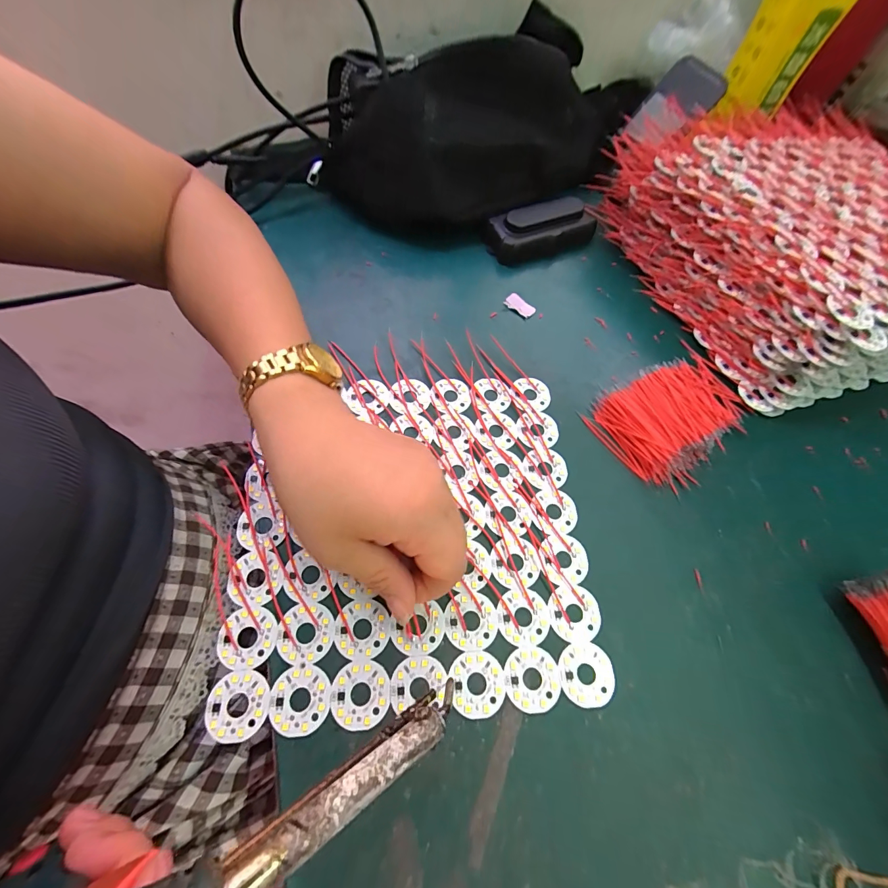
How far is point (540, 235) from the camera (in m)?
0.343
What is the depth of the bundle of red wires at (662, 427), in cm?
28.3
